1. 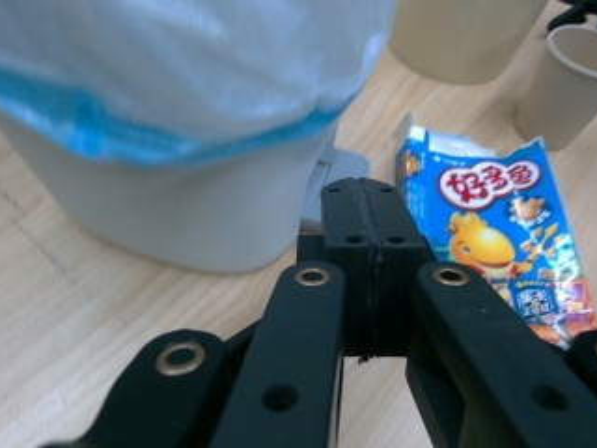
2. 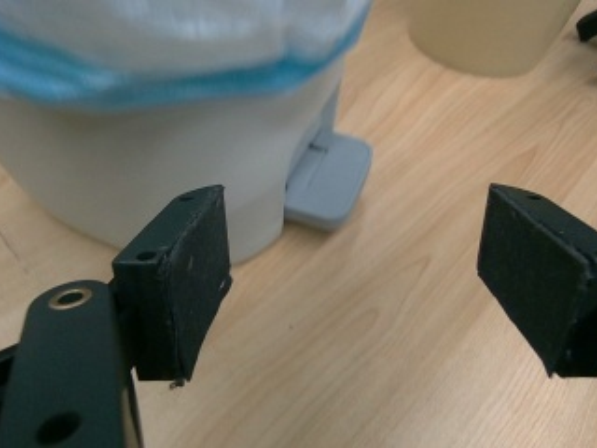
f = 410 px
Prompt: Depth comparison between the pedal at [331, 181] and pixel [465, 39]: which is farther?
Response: pixel [465, 39]

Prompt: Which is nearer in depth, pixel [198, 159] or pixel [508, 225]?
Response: pixel [508, 225]

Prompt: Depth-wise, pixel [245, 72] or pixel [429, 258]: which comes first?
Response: pixel [245, 72]

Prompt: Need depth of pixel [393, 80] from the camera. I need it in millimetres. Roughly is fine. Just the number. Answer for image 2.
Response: 349

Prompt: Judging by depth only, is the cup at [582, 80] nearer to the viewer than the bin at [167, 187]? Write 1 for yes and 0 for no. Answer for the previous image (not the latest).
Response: 0

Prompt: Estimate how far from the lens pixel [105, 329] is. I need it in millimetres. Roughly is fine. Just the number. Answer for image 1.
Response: 247

